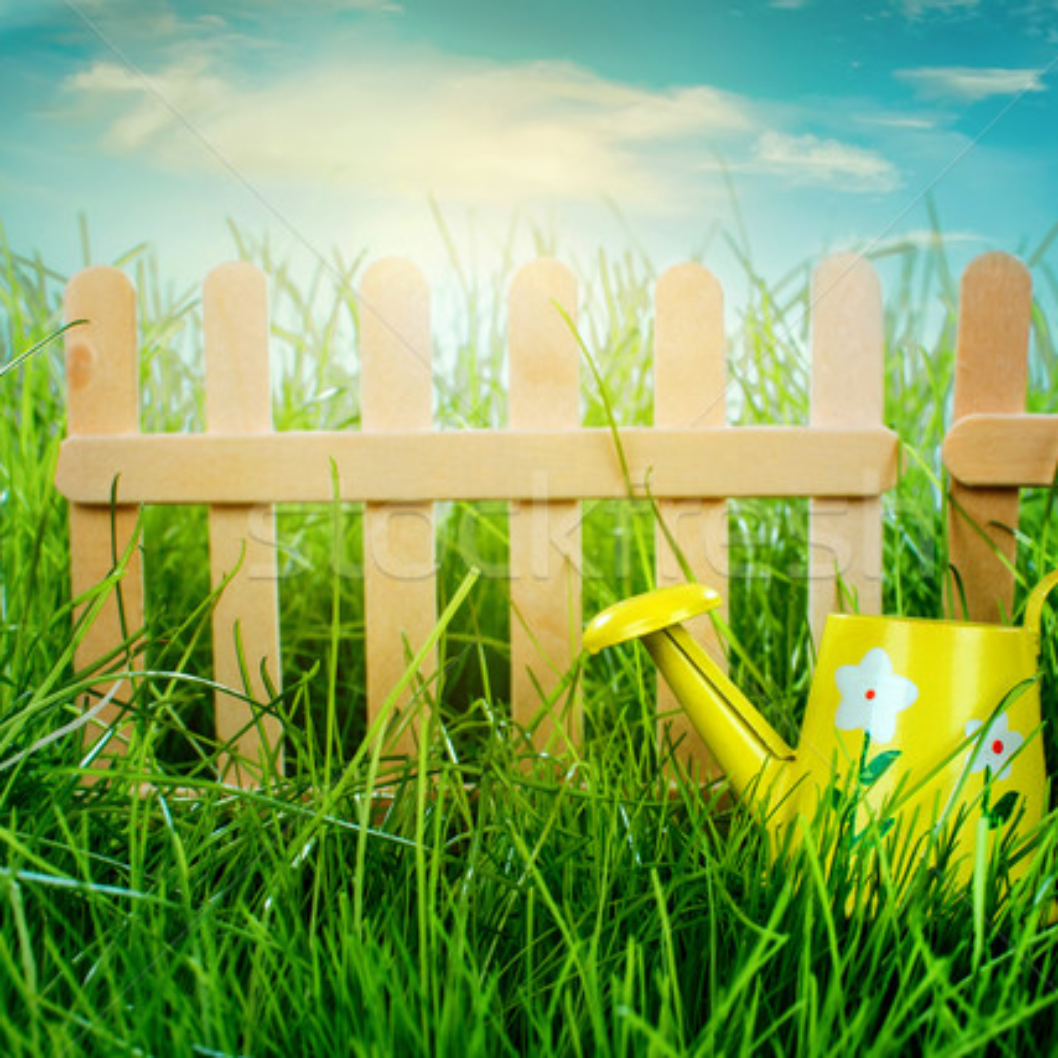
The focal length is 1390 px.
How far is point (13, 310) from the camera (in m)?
0.25
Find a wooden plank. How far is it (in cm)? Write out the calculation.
Location: (481, 464)
Opposite edges: (58, 472), (898, 464)
Apparent span = sqrt((898 - 58)^2 + (472 - 464)^2) = 840 px
Actual span: about 12.7 cm
Depth = focal length * actual span / apparent span = 1390 * 12.7 / 840 = 21.0 cm
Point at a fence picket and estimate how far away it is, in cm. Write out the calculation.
Location: (244, 529)
Opposite edges: (234, 261), (249, 781)
Apparent span = sqrt((249 - 234)^2 + (781 - 261)^2) = 520 px
Actual span: about 8.1 cm
Depth = focal length * actual span / apparent span = 1390 * 8.1 / 520 = 21.7 cm
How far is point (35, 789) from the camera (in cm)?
15.3
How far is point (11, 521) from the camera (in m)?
0.23
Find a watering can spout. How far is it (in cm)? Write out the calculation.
Location: (699, 685)
Opposite edges: (633, 598), (784, 789)
Apparent span = sqrt((784 - 633)^2 + (789 - 598)^2) = 243 px
Actual span: about 2.9 cm
Depth = focal length * actual span / apparent span = 1390 * 2.9 / 243 = 16.6 cm
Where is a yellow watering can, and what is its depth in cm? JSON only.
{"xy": [888, 714], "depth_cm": 15.5}
